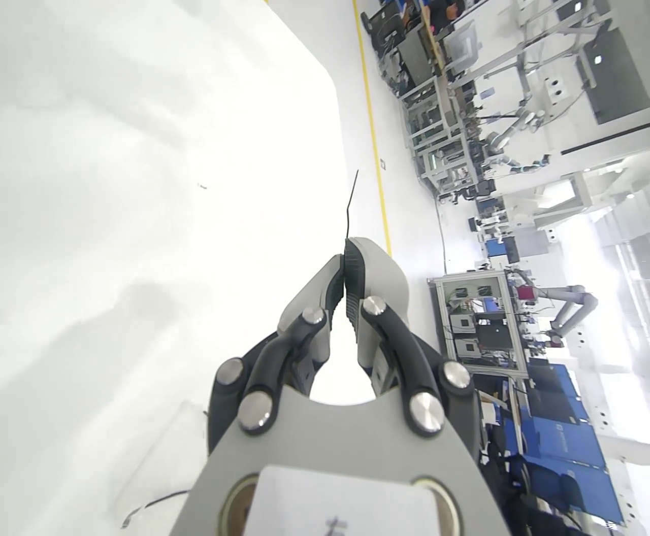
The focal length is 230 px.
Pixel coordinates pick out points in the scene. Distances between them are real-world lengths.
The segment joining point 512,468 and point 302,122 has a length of 436 cm.
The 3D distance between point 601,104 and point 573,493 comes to 525 cm.
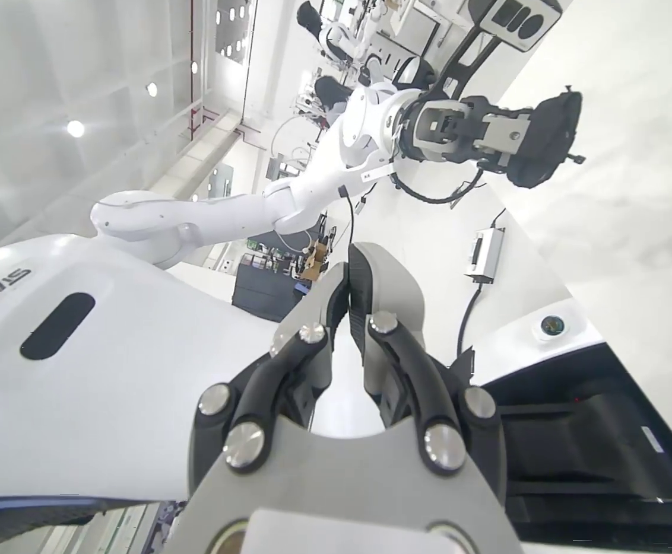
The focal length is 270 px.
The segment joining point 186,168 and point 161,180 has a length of 60 cm.
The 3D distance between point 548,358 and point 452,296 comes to 91 cm.
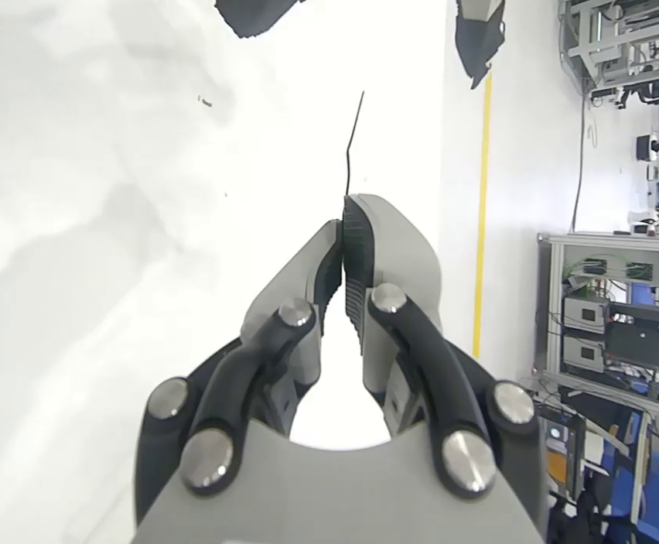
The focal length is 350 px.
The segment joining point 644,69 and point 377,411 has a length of 474 cm.
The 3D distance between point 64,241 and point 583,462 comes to 351 cm.
